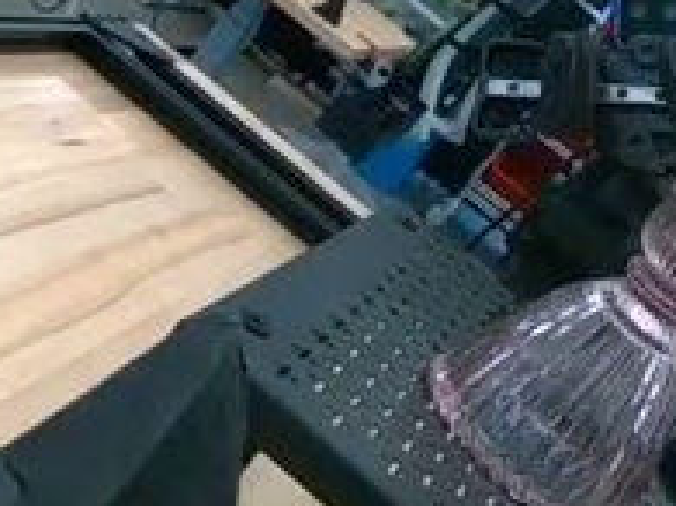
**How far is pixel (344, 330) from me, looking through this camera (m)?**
About 0.298 meters.

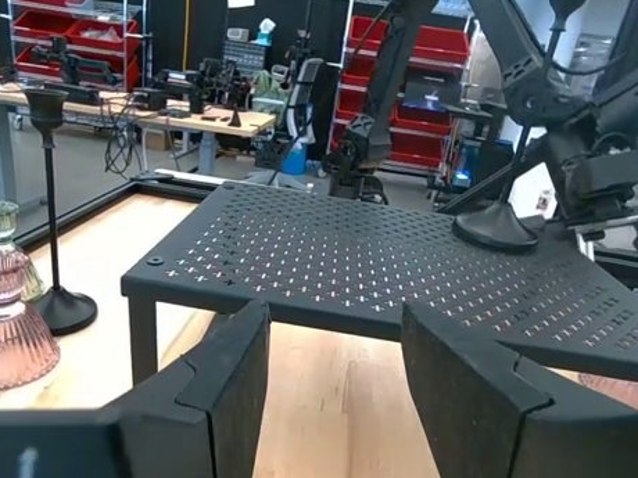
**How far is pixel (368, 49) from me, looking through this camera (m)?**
About 4.359 meters.

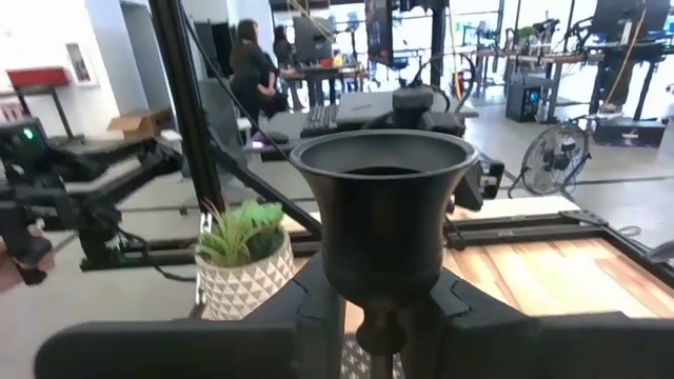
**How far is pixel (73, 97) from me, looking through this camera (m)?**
About 4.906 meters.

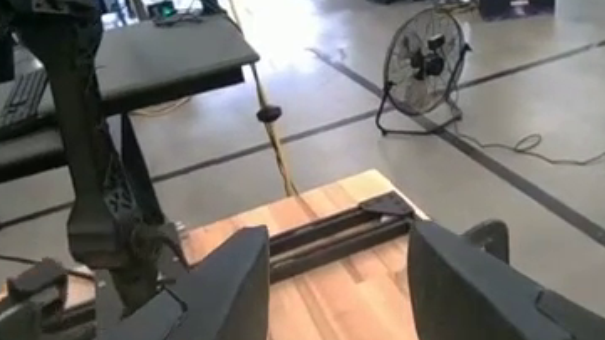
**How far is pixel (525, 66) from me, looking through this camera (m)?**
About 3.313 meters.

